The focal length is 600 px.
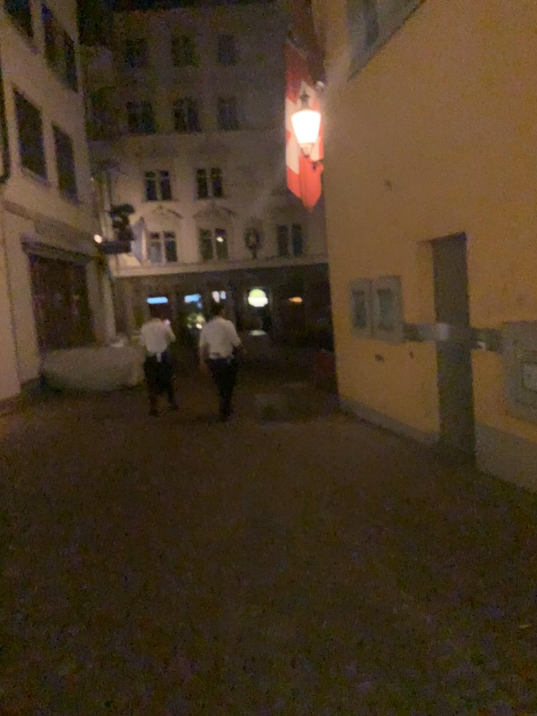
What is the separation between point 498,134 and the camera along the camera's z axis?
4363 mm

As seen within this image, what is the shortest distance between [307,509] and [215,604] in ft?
4.76

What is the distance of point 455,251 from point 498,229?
47cm

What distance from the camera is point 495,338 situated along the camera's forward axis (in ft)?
14.8

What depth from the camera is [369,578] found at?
3.23 m

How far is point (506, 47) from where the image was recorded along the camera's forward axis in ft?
13.8

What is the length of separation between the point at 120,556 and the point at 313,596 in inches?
49.0

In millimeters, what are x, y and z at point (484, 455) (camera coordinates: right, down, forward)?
(1726, 842, 4797)

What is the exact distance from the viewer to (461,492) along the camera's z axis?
4.43m

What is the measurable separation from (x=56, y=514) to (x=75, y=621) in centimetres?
150

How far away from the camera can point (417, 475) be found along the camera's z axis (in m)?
4.98

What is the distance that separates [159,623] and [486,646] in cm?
147

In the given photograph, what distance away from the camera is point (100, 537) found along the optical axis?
3932mm

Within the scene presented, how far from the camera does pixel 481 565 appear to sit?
10.8 feet

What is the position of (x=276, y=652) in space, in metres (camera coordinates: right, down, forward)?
(0.04, 1.30, 2.60)

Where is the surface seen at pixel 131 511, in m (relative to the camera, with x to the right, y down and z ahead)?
(-0.98, 1.17, 4.34)

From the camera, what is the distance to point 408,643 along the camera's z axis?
2613 millimetres
